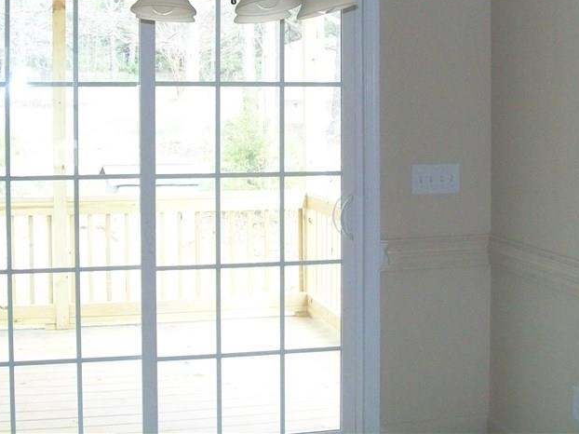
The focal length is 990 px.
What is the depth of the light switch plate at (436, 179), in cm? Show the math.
Edges: (411, 180), (460, 178)
Actual size ≈ 20.7 cm
Size in the image = √((460 - 411)² + (180 - 178)²) = 49 px
Distance = focal length · actual size / size in the image = 990 · 20.7 / 49 = 418.2 cm
